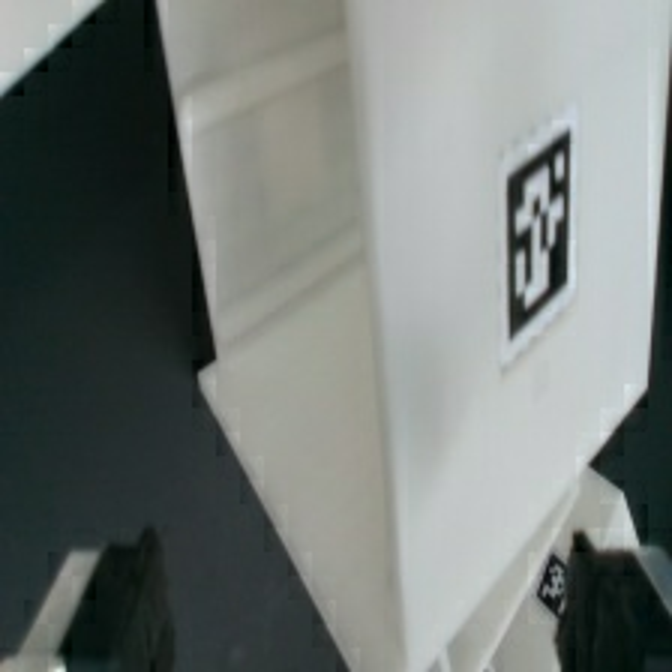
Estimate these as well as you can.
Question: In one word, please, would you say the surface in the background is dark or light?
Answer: Dark

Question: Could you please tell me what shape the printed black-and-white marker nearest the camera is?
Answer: It is a square, though it looks slanted because of the viewing angle.

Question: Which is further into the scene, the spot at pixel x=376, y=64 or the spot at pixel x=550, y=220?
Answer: the spot at pixel x=550, y=220

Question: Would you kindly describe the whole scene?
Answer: A large white box-like object with an open, recessed side fills much of the view, set against a dark surface. Another white object with a patterned marker is partly visible at the lower right. Dark gripper fingers show at the bottom left and bottom right corners.

